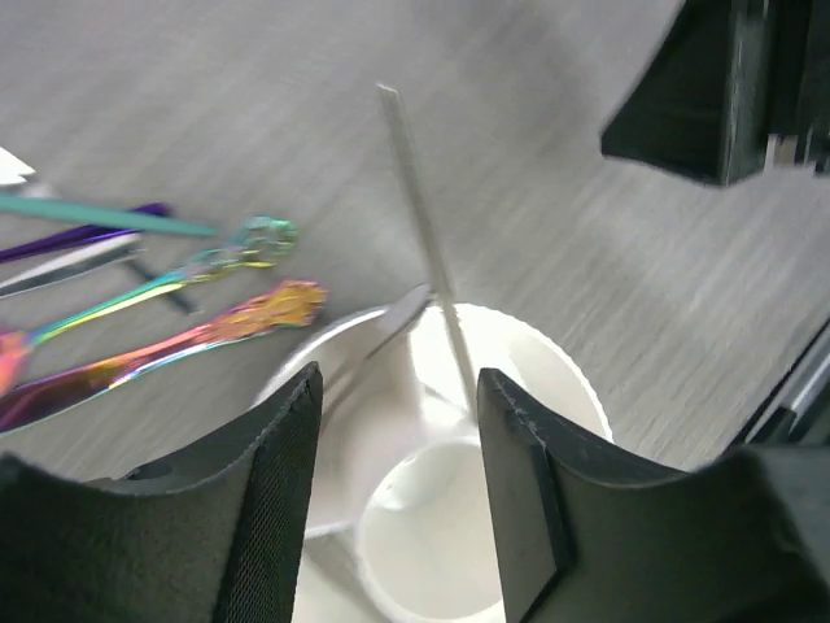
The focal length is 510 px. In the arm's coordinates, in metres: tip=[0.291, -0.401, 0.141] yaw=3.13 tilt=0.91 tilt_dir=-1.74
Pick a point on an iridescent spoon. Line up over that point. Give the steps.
Iridescent spoon: pixel (292, 304)
Spot straight below the gripper: (383, 365)
Offset right in the image ~ -0.036 m
Offset up in the image ~ 0.027 m
Image right, in the arm's axes = (cos(yaw), sin(yaw)) = (cos(3.13), sin(3.13)) = (-1.000, 0.012)
Image up, in the arm's axes = (-sin(yaw), cos(yaw)) = (-0.012, -1.000)
Move = offset right * image right + offset up * image up = -0.036 * (-1.000, 0.012) + 0.027 * (-0.012, -1.000) = (0.036, -0.027) m
Goal = tip + move = (0.291, -0.401) + (0.036, -0.027) = (0.327, -0.428) m
Distance to move = sqrt(0.036**2 + (-0.027)**2) = 0.045 m
Lined up already (within 0.02 m)? 0.045 >= 0.02, so no
